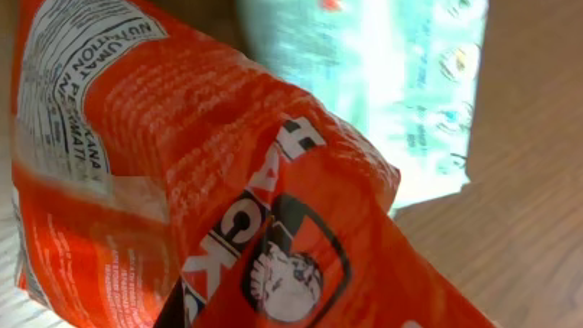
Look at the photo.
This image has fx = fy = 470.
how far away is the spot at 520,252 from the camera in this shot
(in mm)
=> 234
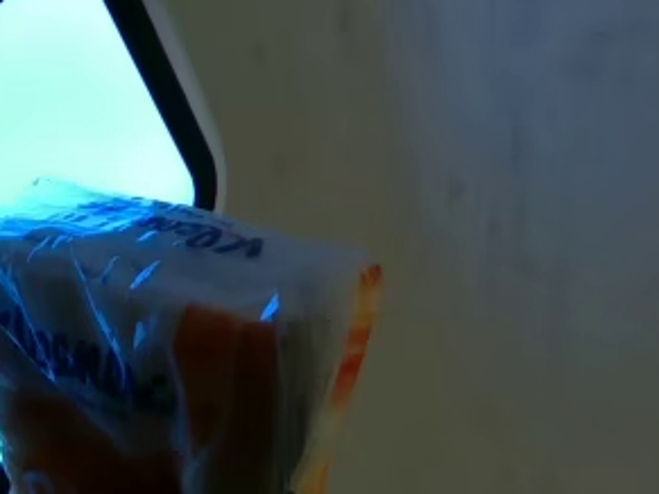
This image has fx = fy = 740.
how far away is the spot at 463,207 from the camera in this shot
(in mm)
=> 200
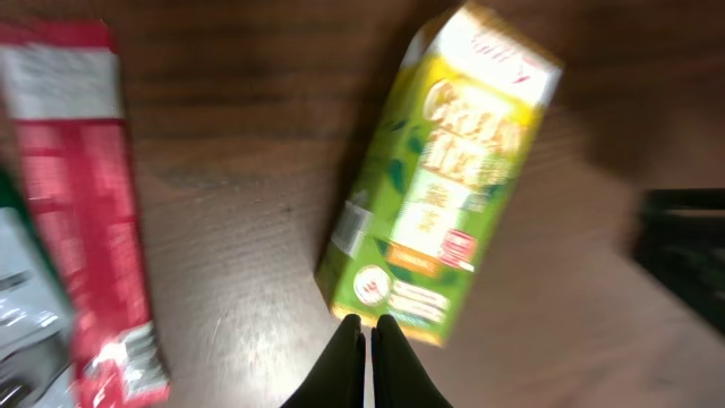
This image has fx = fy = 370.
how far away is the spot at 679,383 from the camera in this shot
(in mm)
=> 286
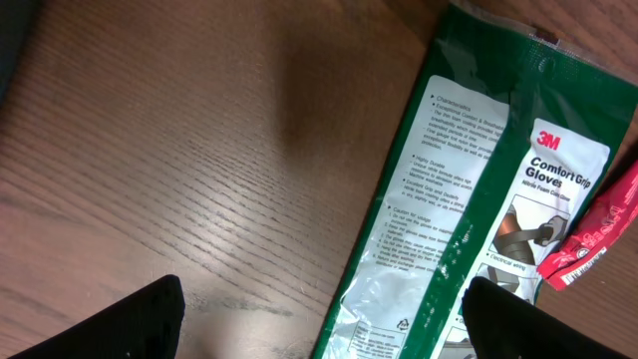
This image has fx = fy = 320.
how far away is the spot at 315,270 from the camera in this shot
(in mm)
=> 213
